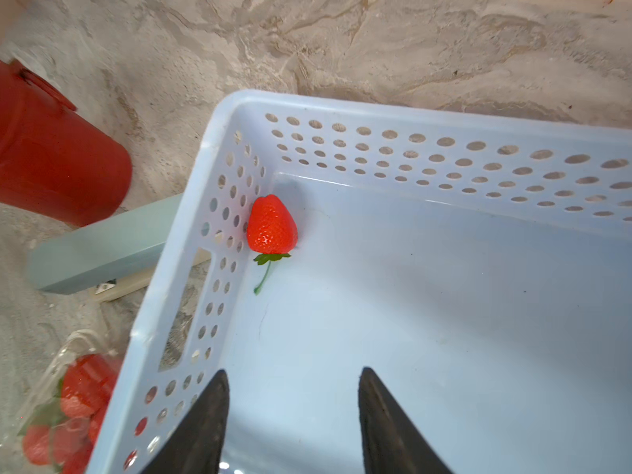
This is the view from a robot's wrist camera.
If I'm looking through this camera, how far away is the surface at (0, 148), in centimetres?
15.8
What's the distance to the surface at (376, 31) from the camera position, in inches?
10.2
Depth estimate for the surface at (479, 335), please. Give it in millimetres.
189
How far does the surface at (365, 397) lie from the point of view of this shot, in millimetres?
91
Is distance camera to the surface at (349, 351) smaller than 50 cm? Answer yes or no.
yes
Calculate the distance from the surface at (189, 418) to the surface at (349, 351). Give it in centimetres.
14.1
